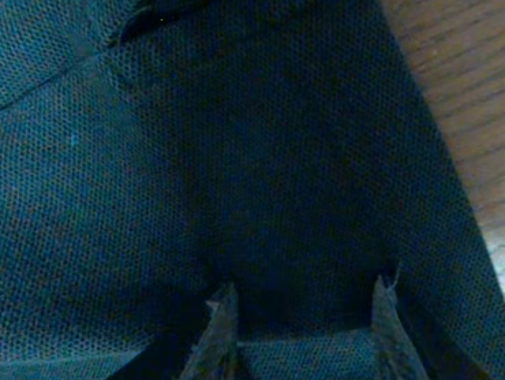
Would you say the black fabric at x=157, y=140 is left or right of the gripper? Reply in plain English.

Left, as far as I can tell.

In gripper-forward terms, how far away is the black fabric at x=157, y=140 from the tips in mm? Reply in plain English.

Approx. 9mm.

